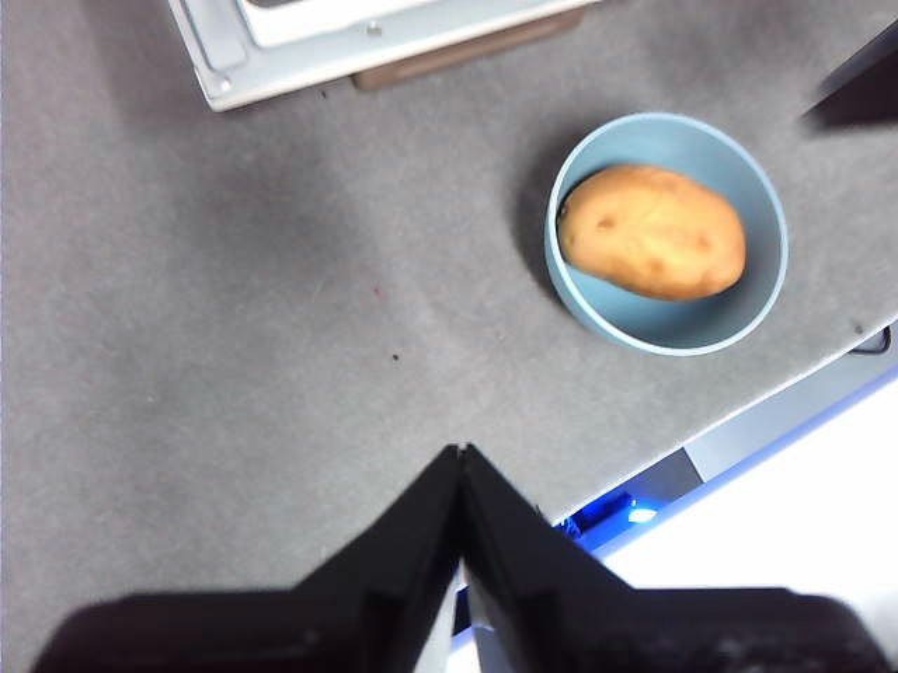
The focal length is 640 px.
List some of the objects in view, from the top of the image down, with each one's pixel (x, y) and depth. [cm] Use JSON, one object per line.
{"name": "blue bowl", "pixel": [691, 146], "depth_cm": 32.5}
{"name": "potato", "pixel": [647, 230], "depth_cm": 30.2}

